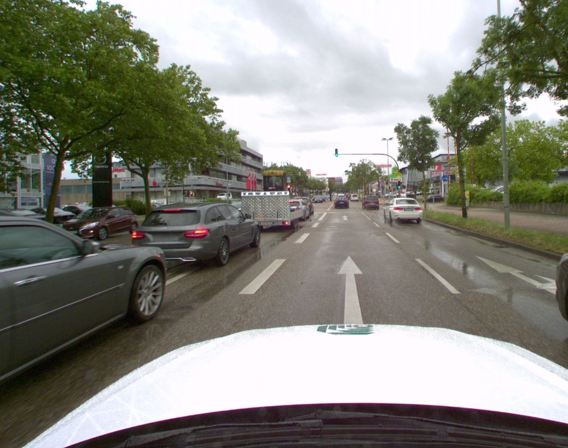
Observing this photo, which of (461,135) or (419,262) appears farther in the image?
(461,135)

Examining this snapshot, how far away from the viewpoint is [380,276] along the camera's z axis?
21.0 feet

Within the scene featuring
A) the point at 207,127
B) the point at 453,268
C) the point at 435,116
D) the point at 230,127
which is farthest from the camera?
the point at 230,127

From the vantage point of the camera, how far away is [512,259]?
7.27 meters

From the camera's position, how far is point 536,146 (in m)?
41.6

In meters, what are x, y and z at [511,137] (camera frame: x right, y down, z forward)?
(30.58, -11.39, 41.08)

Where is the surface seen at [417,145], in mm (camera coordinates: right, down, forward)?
(9550, -5522, 22954)

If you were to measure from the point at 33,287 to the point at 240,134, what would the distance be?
27915mm

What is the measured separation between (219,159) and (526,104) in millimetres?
24042

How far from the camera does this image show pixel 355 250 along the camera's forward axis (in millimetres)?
9533

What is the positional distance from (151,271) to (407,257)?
570cm

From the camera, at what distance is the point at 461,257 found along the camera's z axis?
7.88m

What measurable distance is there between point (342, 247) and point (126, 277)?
22.8ft

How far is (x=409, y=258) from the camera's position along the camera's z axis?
8.17 m

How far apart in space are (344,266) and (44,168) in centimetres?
4036

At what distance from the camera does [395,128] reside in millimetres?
24360

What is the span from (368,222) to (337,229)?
504 centimetres

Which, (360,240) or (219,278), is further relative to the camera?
(360,240)

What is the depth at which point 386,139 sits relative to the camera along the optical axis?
51505 millimetres

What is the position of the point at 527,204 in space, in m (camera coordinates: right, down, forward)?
(15.49, -1.12, 19.58)

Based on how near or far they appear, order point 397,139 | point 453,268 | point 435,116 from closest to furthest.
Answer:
point 453,268 < point 435,116 < point 397,139

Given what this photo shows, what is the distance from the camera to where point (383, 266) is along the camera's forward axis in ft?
23.9

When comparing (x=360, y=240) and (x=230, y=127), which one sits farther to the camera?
(x=230, y=127)
